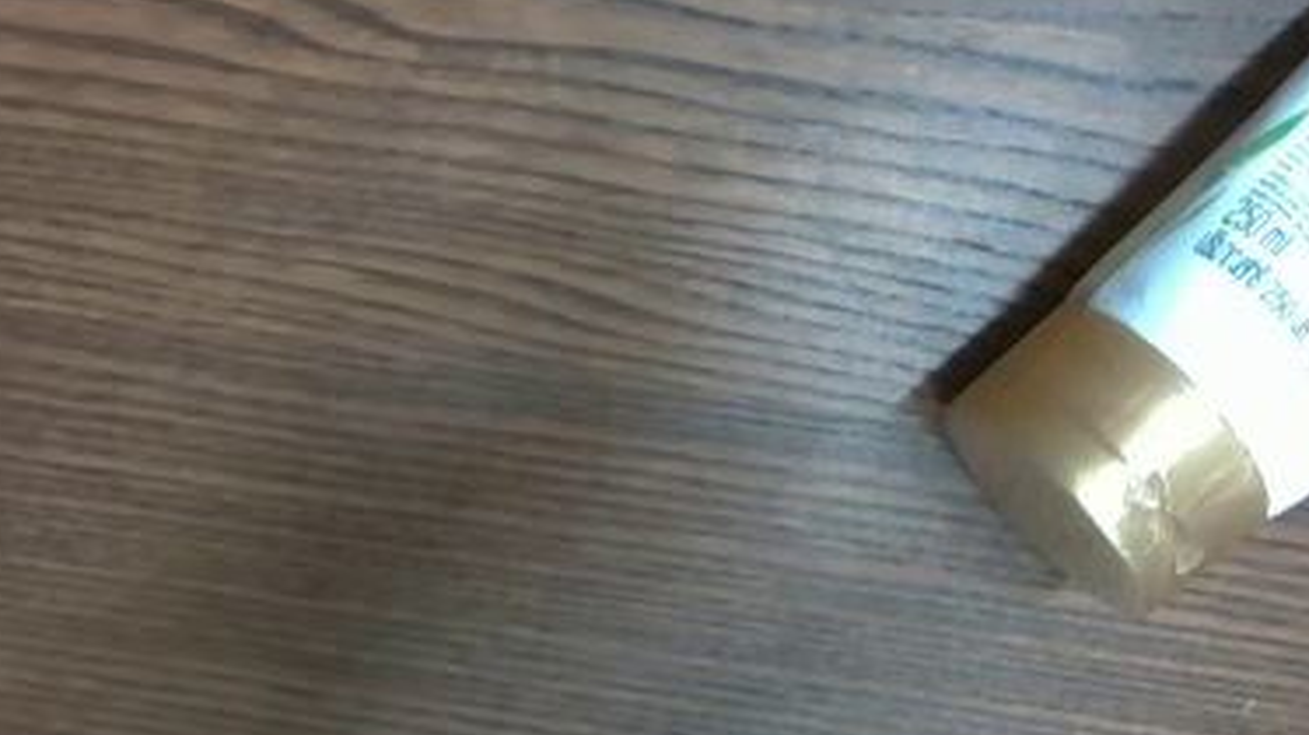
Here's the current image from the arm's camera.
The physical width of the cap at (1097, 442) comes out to 4.4 cm.
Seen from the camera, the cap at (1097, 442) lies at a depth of 17.2 cm.
